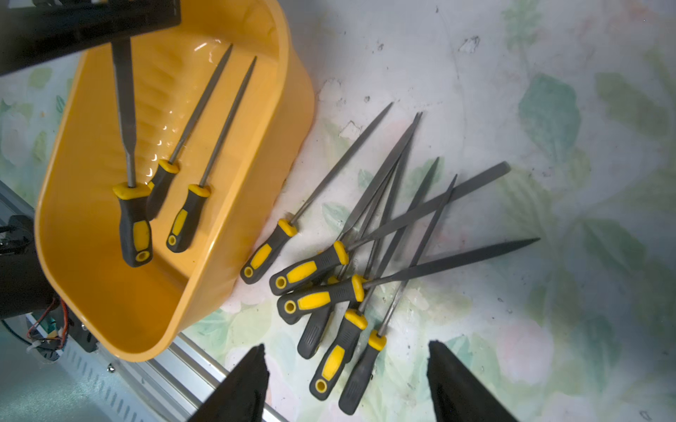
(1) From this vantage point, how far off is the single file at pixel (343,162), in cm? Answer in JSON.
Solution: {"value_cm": 18.3}
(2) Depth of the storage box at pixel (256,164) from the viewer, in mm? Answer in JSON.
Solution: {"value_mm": 138}
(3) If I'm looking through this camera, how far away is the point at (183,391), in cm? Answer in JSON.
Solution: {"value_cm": 23.4}
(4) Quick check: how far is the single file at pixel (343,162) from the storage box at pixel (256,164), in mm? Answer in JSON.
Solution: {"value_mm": 69}
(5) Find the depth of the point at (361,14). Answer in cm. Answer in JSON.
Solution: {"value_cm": 18.1}
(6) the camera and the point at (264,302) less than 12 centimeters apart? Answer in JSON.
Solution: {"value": false}
